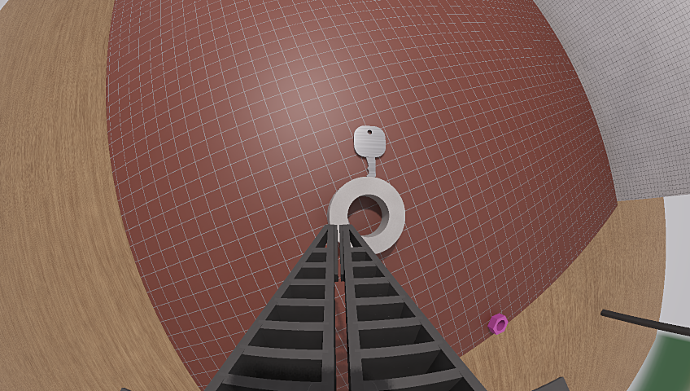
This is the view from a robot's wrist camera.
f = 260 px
Input: Give the depth of the surface at (501, 187) relative to the camera. Tell me briefly.
Output: Maybe 23.4 cm.
Input: What is the distance between the key near (369, 146) and the surface at (505, 354), measured point to point? Tell me briefly.
Output: Estimated: 143.9 cm.
Input: How far would I have to move to get from the nut near (500, 325) to the surface at (445, 191) in a straight line? Tell me briefly.
Output: ~16.2 cm
Input: What is the Euclidean distance between the surface at (215, 119) and the surface at (427, 39)? Tell me briefly.
Output: Somewhere around 22.9 cm.
Input: Could you work out the distance between the surface at (457, 248) and the surface at (540, 196)? Tell me briefly.
Output: I get 13.6 cm.
Input: How far is the key near (369, 146) from me, looking through this camera? Tell me briefly.
Output: 21.1 cm from the camera.
Input: Checking: how far is the nut near (500, 325) from my camera right now? Tell me briefly.
Output: It's 21.8 cm away.
